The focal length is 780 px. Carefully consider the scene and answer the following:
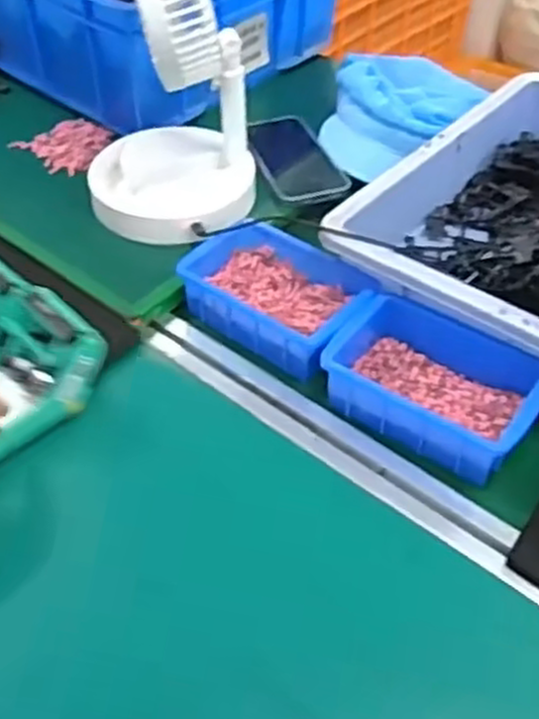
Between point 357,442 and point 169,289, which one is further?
point 169,289

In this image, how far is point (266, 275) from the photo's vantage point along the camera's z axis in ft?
2.279

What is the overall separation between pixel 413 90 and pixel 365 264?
1.099 ft

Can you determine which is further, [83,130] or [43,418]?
[83,130]

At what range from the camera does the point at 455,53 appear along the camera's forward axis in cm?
169.5

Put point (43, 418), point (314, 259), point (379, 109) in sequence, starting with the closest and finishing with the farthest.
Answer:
1. point (43, 418)
2. point (314, 259)
3. point (379, 109)

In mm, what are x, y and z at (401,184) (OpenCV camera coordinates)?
(119, -158, 707)

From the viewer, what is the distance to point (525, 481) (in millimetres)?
564

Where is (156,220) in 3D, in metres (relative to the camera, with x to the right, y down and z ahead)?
(-0.106, -0.130, 0.724)

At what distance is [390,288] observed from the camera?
63.6 cm

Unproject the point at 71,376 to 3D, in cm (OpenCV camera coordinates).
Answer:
(-14.4, 1.3, 56.7)

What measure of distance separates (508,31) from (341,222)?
52.40 inches

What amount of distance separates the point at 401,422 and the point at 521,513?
10.0 cm

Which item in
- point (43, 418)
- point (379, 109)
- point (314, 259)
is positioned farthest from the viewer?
point (379, 109)

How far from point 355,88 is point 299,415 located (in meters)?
0.404

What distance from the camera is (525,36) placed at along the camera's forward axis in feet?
5.450

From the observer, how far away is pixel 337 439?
609 millimetres

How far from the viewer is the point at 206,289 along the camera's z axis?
65.7 centimetres

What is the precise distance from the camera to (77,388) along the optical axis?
1.883 ft

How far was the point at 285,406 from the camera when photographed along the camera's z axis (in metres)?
0.627

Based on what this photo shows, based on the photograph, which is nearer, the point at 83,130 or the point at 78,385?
the point at 78,385

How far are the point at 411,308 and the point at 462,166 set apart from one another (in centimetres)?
23.3

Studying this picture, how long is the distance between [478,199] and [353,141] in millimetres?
154
